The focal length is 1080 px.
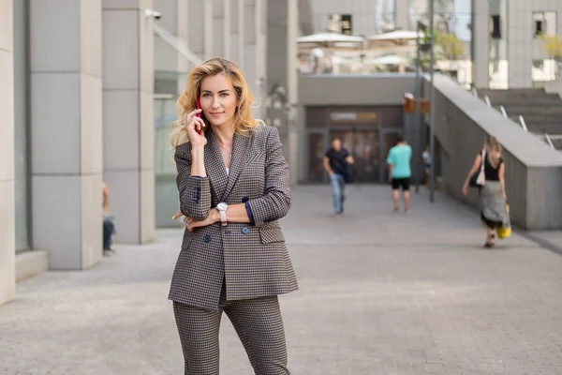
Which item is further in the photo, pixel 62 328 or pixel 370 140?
pixel 370 140

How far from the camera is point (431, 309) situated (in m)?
9.45

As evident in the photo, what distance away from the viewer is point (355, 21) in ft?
167

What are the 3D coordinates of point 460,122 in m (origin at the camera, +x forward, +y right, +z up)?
(26.97, 4.46, 1.62)

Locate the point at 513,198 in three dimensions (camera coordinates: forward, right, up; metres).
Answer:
(19.56, 4.20, -0.19)

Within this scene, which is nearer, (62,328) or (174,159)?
(174,159)

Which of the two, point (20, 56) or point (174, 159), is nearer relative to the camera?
point (174, 159)

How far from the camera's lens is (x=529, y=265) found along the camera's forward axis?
13.1m

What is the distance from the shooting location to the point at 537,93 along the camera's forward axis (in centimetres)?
3388

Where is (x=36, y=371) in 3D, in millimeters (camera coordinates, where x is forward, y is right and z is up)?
(6762, -1523, -1149)

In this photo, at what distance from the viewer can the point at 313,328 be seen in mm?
8383

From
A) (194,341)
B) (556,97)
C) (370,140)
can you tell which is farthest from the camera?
(370,140)

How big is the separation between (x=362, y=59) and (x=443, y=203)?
66.4 feet

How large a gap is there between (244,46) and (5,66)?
25.6 meters

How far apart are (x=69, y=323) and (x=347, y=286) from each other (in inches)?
133

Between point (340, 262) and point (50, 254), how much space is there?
359 centimetres

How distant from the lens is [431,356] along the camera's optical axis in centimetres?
726

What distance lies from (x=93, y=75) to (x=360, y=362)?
7.00 meters

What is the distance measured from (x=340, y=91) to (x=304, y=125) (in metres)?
2.12

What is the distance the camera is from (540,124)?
1077 inches

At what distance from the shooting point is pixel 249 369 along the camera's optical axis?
22.4ft

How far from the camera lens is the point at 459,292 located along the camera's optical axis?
1060 centimetres

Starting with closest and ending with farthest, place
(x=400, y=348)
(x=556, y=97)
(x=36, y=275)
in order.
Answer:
(x=400, y=348) → (x=36, y=275) → (x=556, y=97)
